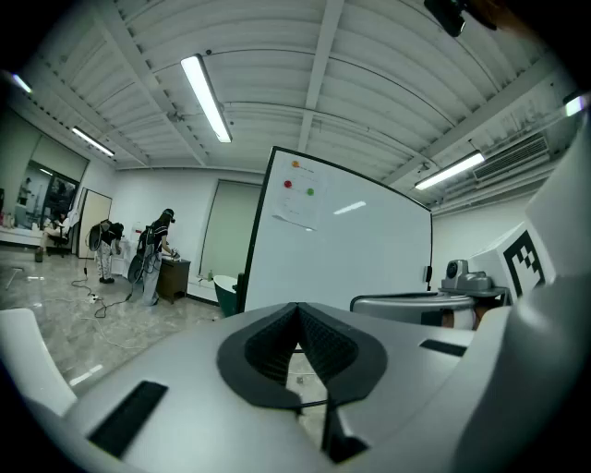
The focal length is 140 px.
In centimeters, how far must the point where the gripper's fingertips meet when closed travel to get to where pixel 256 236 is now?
46.0

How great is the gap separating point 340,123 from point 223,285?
2.82 m

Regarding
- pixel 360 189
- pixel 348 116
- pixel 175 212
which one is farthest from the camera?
pixel 175 212

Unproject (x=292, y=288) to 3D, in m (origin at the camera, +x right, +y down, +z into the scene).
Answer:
(-0.016, 0.213, 0.548)

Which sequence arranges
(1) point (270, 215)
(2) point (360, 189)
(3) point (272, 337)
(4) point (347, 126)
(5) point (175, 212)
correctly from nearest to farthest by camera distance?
(3) point (272, 337) → (1) point (270, 215) → (2) point (360, 189) → (4) point (347, 126) → (5) point (175, 212)

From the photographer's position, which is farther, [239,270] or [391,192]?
[239,270]

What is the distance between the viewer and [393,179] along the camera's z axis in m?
2.08

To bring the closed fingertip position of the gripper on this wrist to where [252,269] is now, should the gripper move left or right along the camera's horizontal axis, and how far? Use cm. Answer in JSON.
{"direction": "left", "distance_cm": 17.7}

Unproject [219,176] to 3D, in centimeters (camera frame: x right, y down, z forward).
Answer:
(-173.5, -134.5, 278.5)

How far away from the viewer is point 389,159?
6.071 ft

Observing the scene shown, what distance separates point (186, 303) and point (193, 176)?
2.76m

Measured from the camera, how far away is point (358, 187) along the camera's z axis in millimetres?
670

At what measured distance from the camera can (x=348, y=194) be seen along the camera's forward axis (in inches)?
25.62

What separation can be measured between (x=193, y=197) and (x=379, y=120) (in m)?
3.60

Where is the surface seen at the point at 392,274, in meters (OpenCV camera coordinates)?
(0.540, 0.215, 0.675)

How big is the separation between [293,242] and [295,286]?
0.597 feet

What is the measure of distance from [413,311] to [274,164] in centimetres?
65.2

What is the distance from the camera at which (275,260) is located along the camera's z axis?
54.3 cm

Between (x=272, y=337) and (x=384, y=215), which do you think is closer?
(x=272, y=337)

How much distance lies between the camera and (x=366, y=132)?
58.49 inches

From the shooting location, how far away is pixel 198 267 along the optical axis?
255.6 centimetres

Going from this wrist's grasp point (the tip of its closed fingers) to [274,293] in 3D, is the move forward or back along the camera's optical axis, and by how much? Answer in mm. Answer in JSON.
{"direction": "forward", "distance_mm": 421}

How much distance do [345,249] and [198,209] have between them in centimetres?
319.3

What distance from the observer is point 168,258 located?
2134mm

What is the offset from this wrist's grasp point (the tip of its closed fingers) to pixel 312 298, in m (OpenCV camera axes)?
(0.062, 0.213, 0.452)

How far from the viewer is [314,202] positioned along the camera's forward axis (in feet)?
1.98
